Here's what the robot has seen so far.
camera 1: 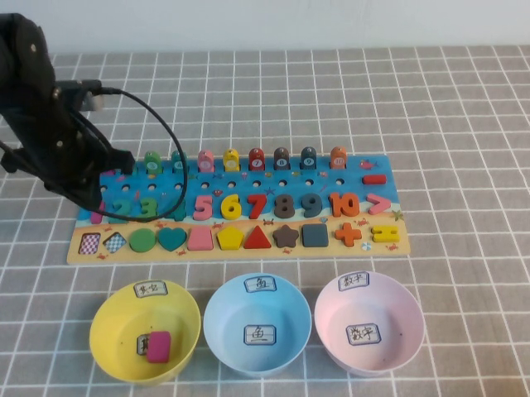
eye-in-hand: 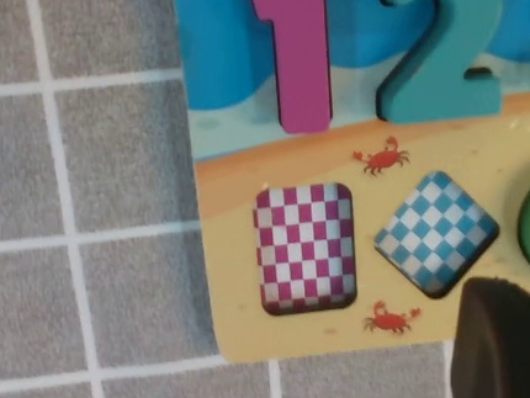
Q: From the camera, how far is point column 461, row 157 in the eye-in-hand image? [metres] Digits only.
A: 0.183
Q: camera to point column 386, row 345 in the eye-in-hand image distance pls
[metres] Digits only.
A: 0.196
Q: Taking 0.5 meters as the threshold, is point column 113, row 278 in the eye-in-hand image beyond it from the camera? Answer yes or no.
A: no
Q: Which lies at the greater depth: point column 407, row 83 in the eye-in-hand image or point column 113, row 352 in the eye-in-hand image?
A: point column 113, row 352 in the eye-in-hand image
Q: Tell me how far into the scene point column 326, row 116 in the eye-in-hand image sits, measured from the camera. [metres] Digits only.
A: 0.169
